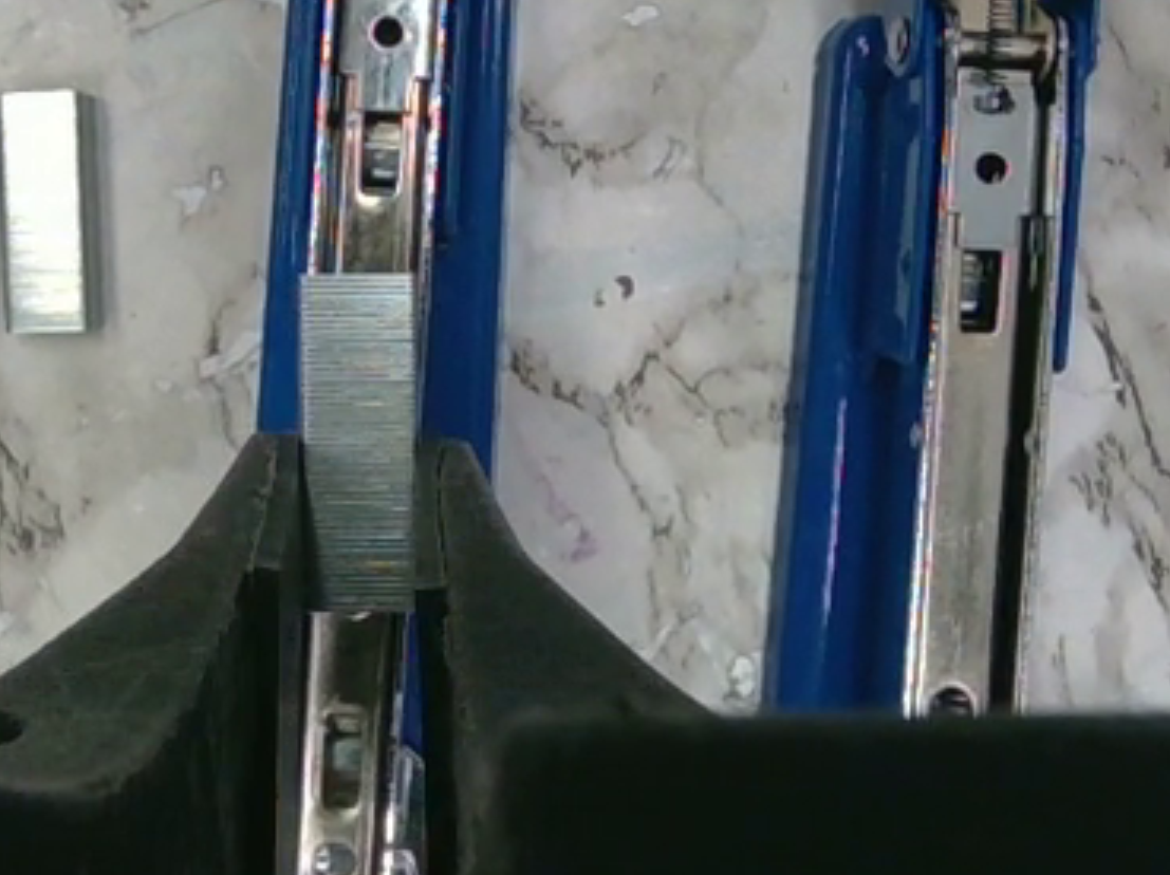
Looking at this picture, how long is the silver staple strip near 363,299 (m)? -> 0.036
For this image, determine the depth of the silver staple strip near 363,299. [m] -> 0.150
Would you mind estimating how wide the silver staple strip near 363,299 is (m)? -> 0.011
